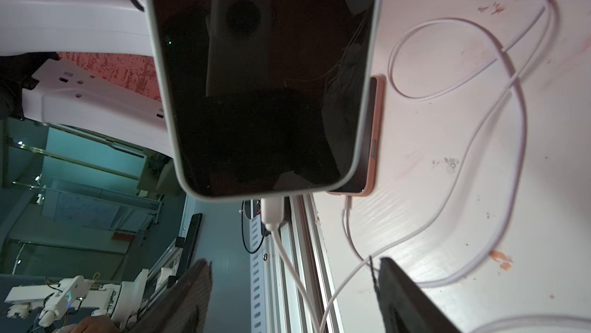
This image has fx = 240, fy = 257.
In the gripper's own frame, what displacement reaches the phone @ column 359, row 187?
Right: 7.7 centimetres, then down: 8.2 centimetres, then forward: 15.8 centimetres
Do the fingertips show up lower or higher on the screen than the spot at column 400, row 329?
Higher
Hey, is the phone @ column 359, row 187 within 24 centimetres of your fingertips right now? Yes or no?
Yes
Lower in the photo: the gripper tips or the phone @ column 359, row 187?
The gripper tips
